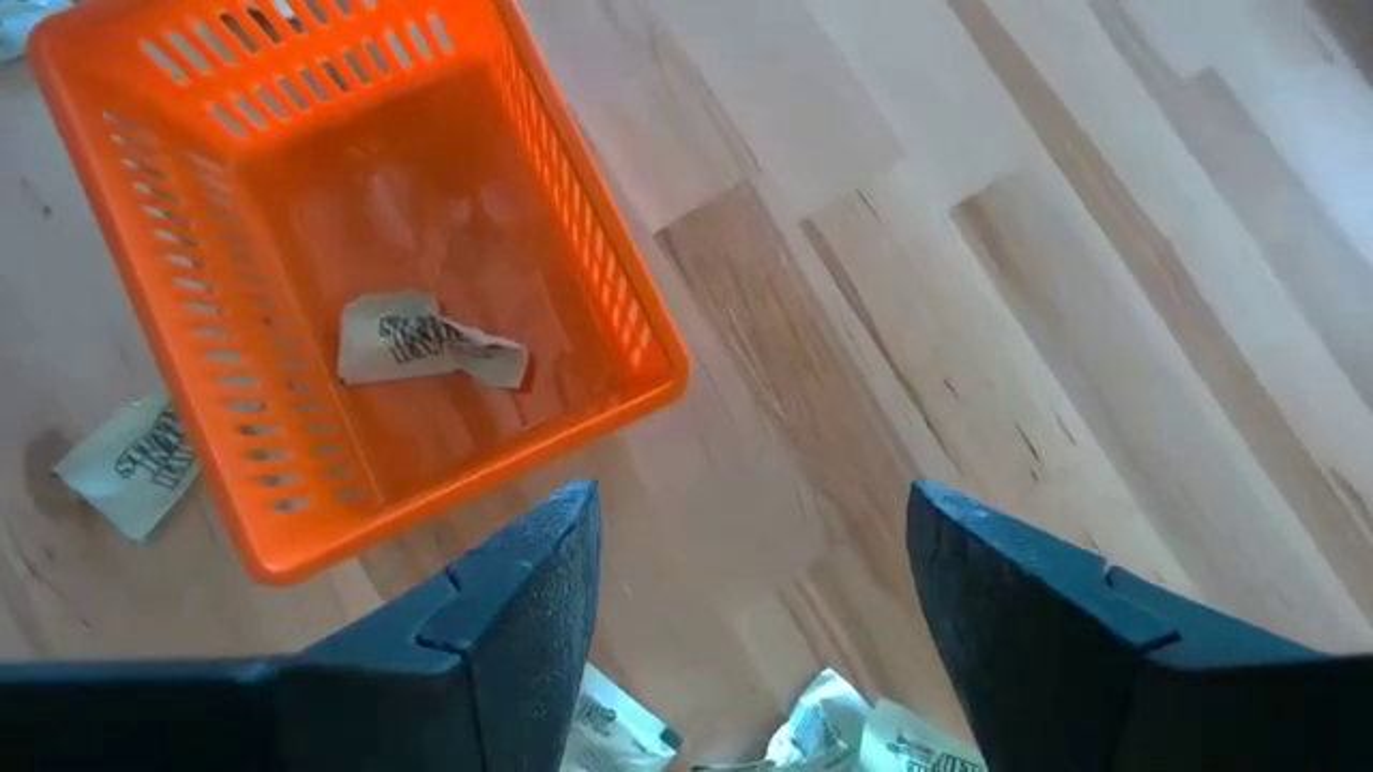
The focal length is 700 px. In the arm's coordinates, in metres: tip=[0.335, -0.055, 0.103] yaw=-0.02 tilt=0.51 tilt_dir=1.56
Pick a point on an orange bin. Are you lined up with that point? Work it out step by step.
Orange bin: at (327, 146)
Where the gripper would land: (733, 502)
Offset right in the picture ≈ -0.134 m
Offset up in the picture ≈ 0.114 m
Picture right, in the arm's axes = (cos(yaw), sin(yaw)) = (cos(-0.02), sin(-0.02)) = (1.000, -0.020)
Picture up, in the arm's axes = (-sin(yaw), cos(yaw)) = (0.020, 1.000)
Move = offset right × picture right + offset up × picture up = -0.134 × (1.000, -0.020) + 0.114 × (0.020, 1.000) = (-0.132, 0.117) m
New position = tip + move = (0.335, -0.055) + (-0.132, 0.117) = (0.203, 0.062) m
Length of the move = √((-0.132)² + 0.117²) = 0.176 m
Lined up (within 0.02 m)? 0.176 ≥ 0.02, so no
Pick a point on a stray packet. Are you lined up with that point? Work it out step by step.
Stray packet: at (397, 339)
Where the gripper would land: (733, 502)
Offset right in the picture ≈ -0.104 m
Offset up in the picture ≈ 0.049 m
Picture right, in the arm's axes = (cos(yaw), sin(yaw)) = (cos(-0.02), sin(-0.02)) = (1.000, -0.020)
Picture up, in the arm's axes = (-sin(yaw), cos(yaw)) = (0.020, 1.000)
Move = offset right × picture right + offset up × picture up = -0.104 × (1.000, -0.020) + 0.049 × (0.020, 1.000) = (-0.103, 0.051) m
New position = tip + move = (0.335, -0.055) + (-0.103, 0.051) = (0.232, -0.004) m
Length of the move = √((-0.103)² + 0.051²) = 0.115 m
Lined up (within 0.02 m)? 0.115 ≥ 0.02, so no
